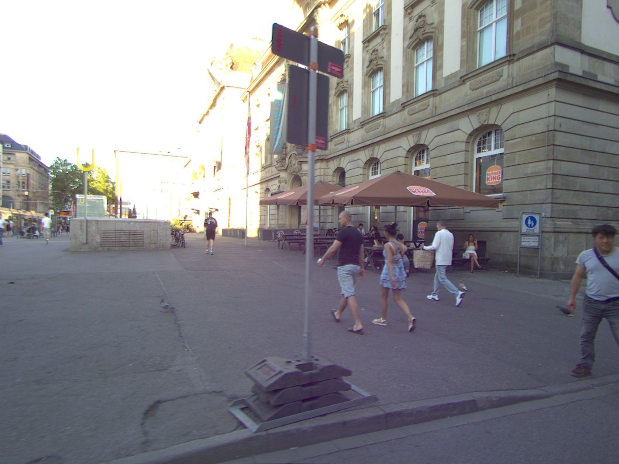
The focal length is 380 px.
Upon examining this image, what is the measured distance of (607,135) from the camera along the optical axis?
14410mm

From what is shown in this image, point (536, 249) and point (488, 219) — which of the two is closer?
point (536, 249)

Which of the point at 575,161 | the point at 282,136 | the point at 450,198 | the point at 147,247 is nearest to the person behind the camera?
the point at 282,136

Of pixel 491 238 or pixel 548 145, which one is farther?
pixel 491 238

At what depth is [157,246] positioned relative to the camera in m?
17.7

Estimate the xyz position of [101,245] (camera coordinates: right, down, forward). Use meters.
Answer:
(-9.58, 0.60, 17.06)

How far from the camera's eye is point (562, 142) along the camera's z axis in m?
13.4

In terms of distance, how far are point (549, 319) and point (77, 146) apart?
18230mm

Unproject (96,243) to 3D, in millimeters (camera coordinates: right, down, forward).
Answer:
(-9813, 484, 16993)

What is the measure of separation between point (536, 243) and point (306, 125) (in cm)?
1229

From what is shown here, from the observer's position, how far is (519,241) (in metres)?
12.9

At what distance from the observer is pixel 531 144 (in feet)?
44.8

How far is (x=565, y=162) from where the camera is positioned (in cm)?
1347

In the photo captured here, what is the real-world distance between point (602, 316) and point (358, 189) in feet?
28.0

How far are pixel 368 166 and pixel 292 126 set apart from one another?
20708mm

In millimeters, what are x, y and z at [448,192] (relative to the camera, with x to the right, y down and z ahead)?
(4525, -1236, 12798)

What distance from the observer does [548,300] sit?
882 centimetres

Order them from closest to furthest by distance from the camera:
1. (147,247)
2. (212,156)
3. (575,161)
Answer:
(575,161) → (147,247) → (212,156)

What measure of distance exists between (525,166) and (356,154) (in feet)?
36.2

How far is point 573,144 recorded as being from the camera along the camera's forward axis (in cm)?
1362

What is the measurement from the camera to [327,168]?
26865mm

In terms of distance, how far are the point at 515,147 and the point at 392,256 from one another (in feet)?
35.6

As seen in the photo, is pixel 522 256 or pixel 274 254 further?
pixel 274 254
